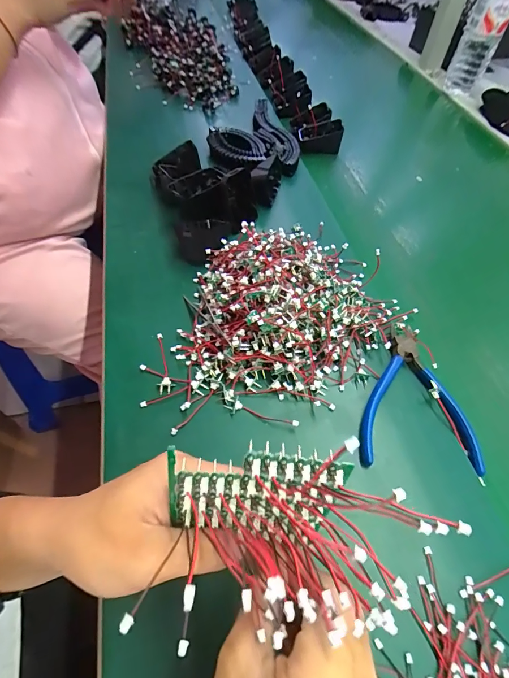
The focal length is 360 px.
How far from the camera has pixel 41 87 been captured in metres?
0.48

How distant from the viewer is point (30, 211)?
1.664 feet

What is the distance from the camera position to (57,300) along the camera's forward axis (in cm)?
53.6

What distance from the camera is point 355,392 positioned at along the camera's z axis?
339 mm

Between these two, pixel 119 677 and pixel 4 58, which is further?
pixel 4 58

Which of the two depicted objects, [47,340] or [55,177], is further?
[55,177]

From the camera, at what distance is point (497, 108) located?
0.72m

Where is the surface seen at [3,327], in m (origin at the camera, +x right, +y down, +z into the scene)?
(-0.374, -0.017, 0.538)

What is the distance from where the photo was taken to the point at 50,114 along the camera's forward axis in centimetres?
51.9

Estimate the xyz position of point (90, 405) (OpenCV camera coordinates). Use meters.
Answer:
(-0.488, 0.199, 1.071)

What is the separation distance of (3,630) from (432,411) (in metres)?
0.44

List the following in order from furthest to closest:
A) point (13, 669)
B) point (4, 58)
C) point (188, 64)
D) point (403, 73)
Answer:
point (403, 73) > point (188, 64) > point (4, 58) > point (13, 669)

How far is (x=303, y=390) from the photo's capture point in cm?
32.7

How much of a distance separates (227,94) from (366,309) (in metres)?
0.57

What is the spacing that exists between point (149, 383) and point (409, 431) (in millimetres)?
236

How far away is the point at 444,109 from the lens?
836 millimetres

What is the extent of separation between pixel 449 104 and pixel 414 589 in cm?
98.9

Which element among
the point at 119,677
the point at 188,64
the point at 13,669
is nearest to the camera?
the point at 119,677

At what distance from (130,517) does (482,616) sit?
0.24 meters

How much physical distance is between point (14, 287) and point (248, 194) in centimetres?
35.8

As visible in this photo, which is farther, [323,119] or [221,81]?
[221,81]

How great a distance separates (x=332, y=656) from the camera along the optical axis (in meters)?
0.14

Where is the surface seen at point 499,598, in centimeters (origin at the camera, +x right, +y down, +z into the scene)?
(16.3, 17.3, 24.0)
